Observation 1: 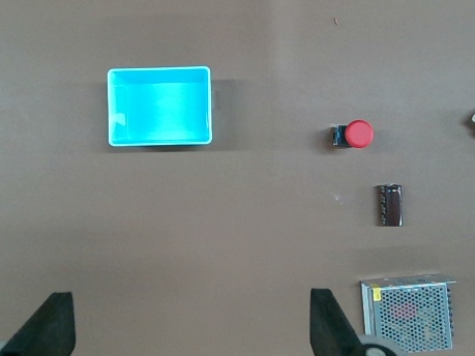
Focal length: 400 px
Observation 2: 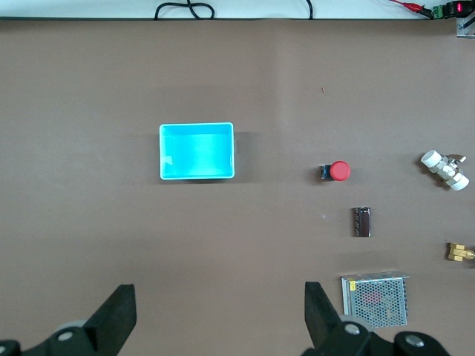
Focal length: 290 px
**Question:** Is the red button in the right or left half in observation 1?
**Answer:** Right.

